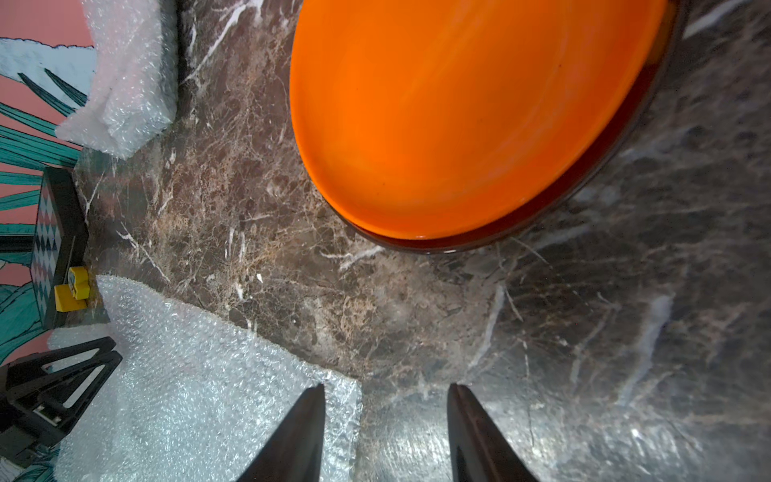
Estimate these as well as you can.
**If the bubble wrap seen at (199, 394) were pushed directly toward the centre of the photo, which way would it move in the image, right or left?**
right

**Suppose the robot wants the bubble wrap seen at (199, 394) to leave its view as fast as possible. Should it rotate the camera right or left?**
right

